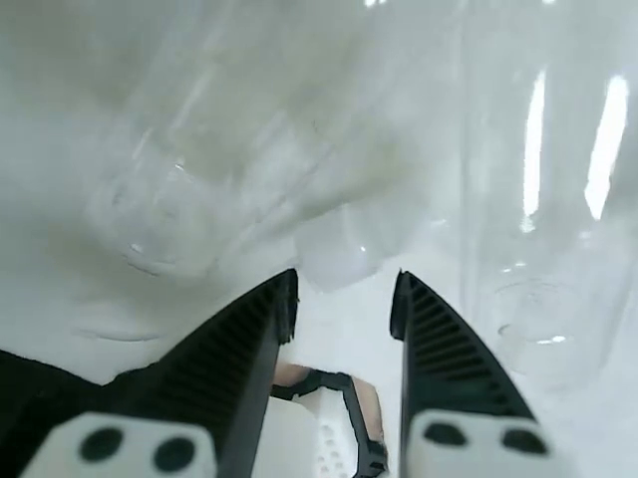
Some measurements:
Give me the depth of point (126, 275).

17.6 cm

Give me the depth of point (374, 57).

11.8 cm

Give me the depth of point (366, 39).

11.6 cm

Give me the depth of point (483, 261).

15.4 cm

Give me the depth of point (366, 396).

20.9 cm

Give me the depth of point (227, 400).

8.8 cm

